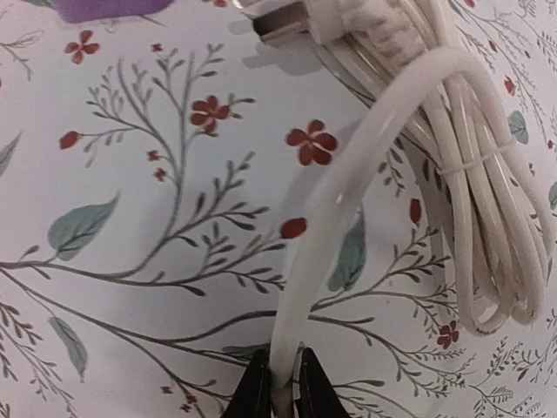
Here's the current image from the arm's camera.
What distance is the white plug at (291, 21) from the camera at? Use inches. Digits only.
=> 3.6
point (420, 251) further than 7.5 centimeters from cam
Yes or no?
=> yes
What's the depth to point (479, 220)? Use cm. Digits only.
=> 9.6
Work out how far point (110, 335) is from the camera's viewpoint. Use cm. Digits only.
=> 8.4
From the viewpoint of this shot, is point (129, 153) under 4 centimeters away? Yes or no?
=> no
